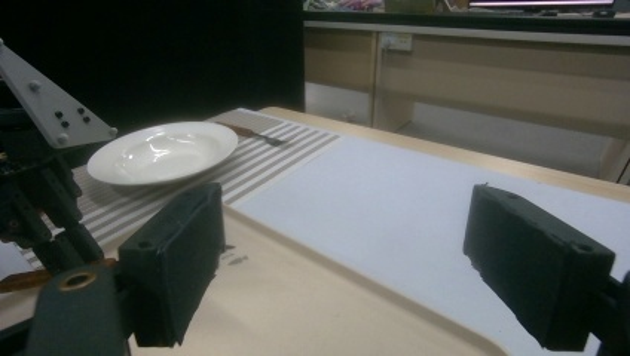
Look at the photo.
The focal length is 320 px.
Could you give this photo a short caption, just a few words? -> Robot gripper facing a laid table
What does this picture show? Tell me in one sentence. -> Two dark gripper jaws reach over a pale surface, with a white dish and a fork on a striped mat to the left and a desk in the background.
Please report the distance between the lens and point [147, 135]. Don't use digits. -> fifty-four centimetres
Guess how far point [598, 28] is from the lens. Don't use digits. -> ninety-eight centimetres
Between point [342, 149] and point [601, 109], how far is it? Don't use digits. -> one hundred eleven centimetres
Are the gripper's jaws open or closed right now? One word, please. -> Open
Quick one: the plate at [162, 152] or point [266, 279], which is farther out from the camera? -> the plate at [162, 152]
